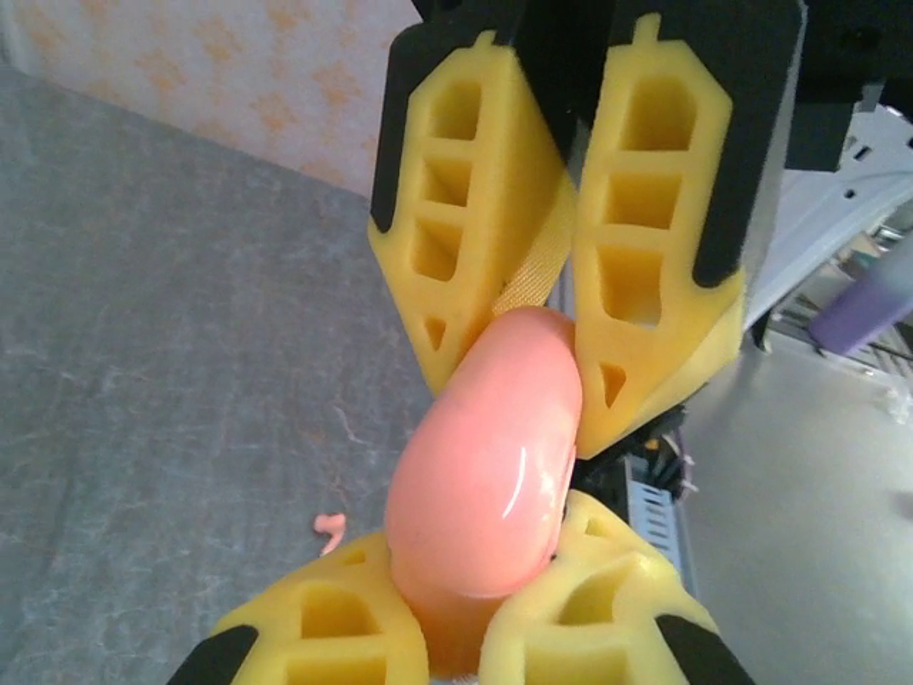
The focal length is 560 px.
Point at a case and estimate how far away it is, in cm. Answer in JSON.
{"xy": [485, 444], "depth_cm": 6.9}
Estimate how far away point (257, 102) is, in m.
0.681
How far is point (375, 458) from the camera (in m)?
0.456
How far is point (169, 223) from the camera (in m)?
0.557
